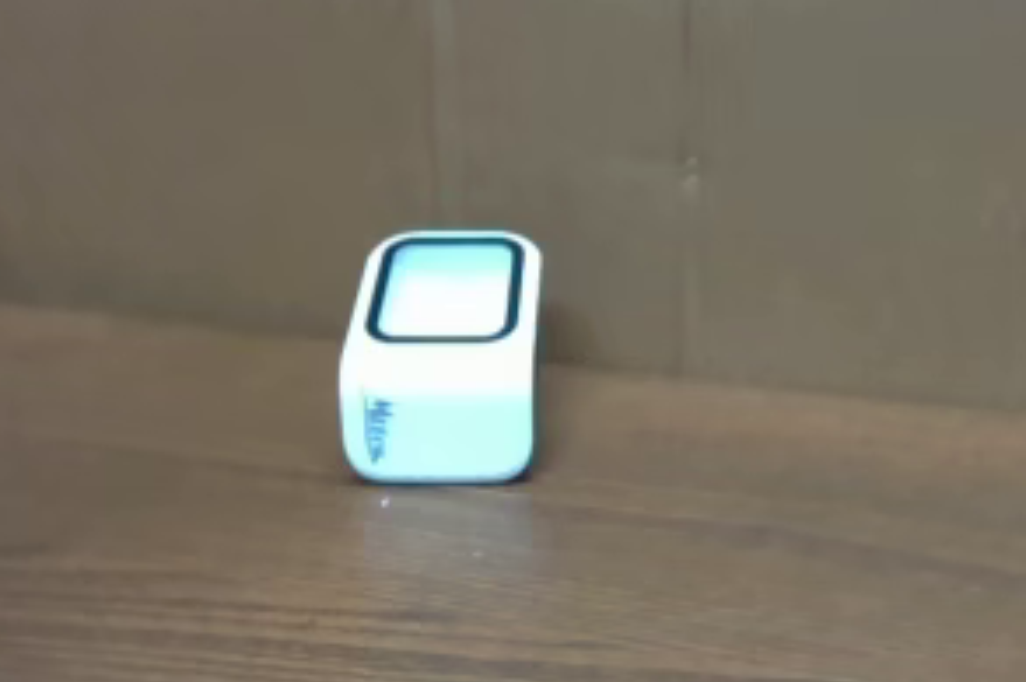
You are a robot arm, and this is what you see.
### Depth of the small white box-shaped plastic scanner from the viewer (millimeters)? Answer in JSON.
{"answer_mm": 522}

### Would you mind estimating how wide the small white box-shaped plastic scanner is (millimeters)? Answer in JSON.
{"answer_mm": 87}

